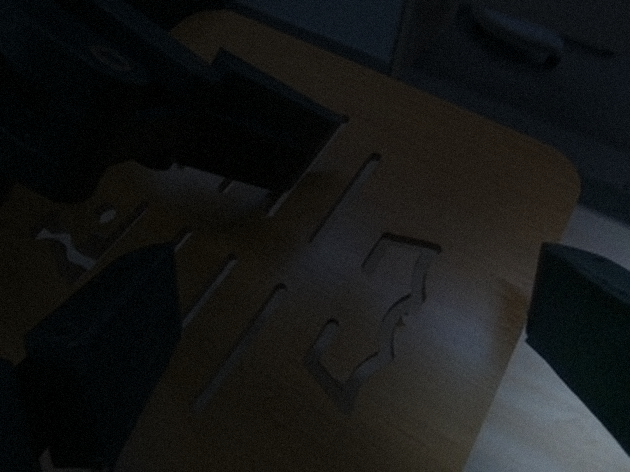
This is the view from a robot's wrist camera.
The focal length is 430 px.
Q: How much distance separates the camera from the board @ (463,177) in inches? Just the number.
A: 4.2
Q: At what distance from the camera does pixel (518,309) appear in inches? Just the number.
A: 3.6
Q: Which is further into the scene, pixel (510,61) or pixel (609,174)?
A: pixel (510,61)
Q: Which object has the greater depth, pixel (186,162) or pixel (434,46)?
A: pixel (434,46)
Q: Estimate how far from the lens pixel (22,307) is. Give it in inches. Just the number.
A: 3.9
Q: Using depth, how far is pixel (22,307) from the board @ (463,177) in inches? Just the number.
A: 4.3
